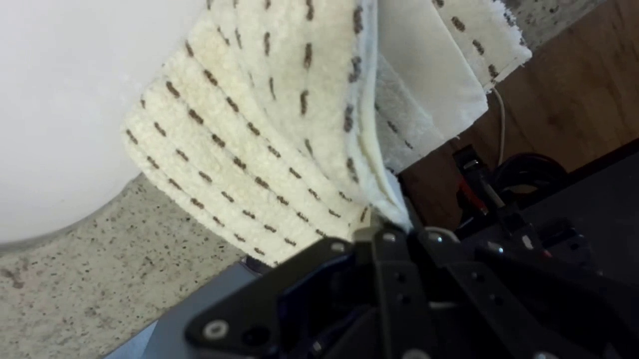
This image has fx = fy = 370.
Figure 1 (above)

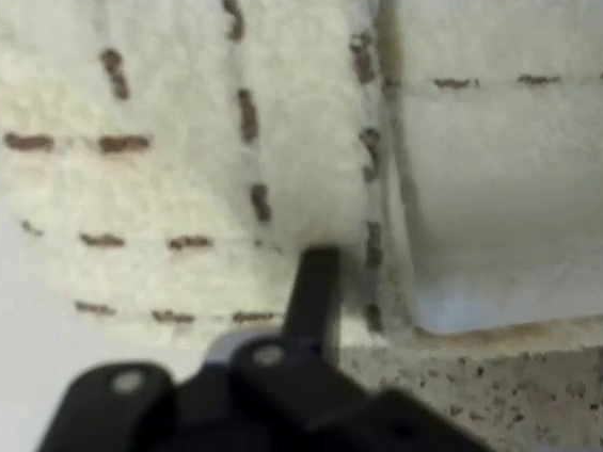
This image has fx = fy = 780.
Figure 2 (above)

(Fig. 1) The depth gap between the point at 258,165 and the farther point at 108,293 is 3 in.
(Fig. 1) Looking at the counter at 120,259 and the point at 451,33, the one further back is the counter at 120,259.
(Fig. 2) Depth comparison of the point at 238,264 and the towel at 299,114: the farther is the point at 238,264.
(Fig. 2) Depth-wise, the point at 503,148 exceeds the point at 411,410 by 3 in.
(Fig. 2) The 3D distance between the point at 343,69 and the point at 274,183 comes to 1 in.
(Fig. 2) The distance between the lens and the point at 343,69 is 5 in.
